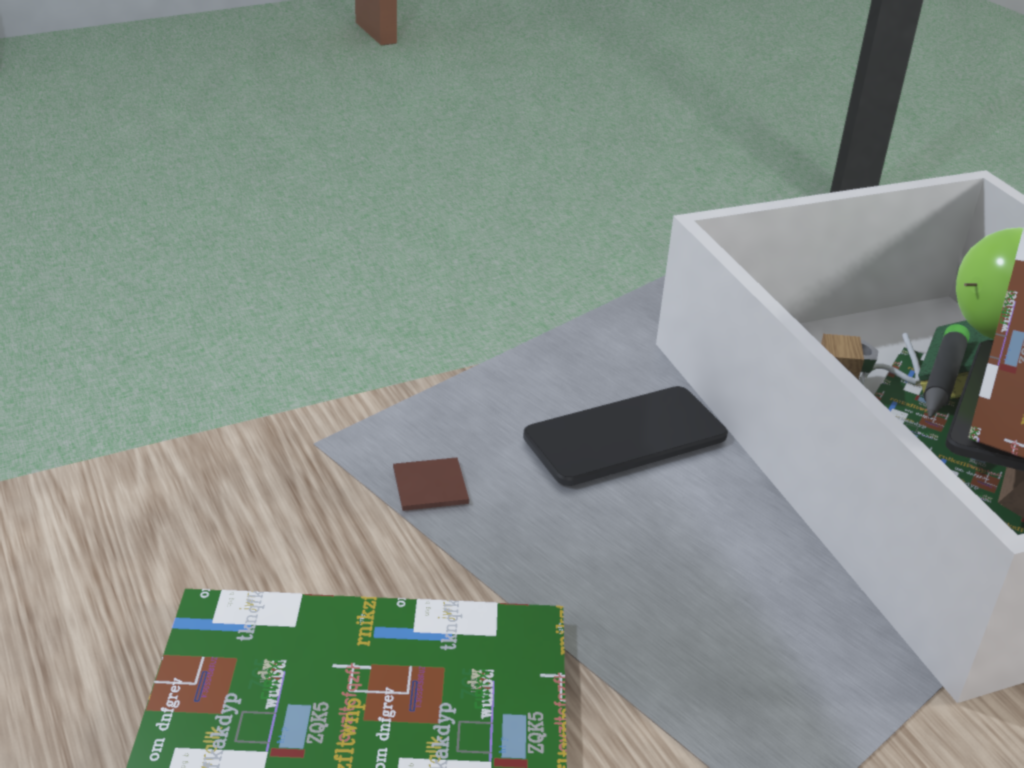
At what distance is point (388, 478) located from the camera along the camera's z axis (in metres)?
0.872

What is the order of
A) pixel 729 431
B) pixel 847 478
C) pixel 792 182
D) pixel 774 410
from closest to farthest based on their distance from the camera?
pixel 847 478 → pixel 774 410 → pixel 729 431 → pixel 792 182

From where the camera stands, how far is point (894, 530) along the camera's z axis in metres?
0.758

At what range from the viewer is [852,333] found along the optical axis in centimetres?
105.1

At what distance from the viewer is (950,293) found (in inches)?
43.60

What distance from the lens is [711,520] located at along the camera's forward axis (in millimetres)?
851

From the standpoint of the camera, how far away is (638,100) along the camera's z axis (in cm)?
363.1

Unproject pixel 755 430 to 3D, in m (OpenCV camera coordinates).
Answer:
(0.177, 0.034, 0.897)

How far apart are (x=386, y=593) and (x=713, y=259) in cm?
34.6

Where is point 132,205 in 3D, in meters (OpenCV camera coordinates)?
(-0.911, -0.428, 2.957)

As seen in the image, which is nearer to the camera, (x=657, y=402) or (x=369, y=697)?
(x=369, y=697)

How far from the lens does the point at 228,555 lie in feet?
2.635

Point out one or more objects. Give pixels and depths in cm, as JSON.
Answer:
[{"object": "marker", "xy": [946, 368], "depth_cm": 90.2}, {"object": "tile", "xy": [430, 484], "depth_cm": 86.2}]

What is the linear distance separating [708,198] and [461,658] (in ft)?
8.344

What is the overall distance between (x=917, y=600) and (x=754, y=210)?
355mm

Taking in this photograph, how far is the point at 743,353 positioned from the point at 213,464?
15.32 inches

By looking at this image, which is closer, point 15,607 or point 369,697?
point 369,697

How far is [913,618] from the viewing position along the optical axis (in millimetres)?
755
